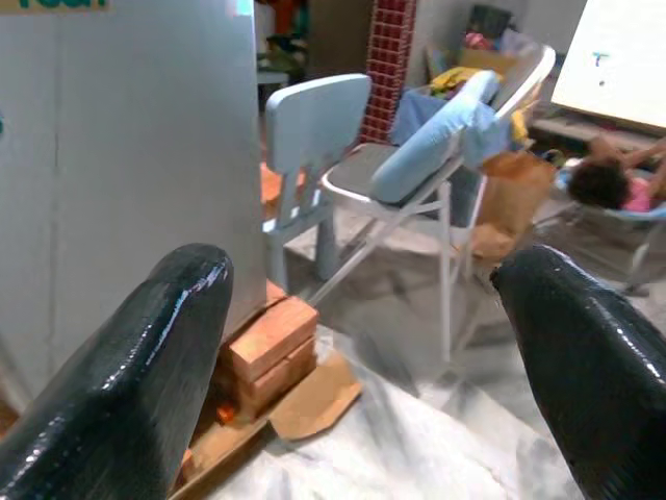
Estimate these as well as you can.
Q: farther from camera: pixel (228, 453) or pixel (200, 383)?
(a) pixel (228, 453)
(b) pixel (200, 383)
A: a
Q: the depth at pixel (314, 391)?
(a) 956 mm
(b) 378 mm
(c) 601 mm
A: a
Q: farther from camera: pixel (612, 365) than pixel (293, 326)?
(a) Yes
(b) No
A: b
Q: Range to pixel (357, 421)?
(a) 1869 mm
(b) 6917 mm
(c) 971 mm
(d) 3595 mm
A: c
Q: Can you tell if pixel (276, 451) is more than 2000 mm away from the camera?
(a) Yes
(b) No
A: b
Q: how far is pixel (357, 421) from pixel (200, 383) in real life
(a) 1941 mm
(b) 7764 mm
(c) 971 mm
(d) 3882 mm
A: c
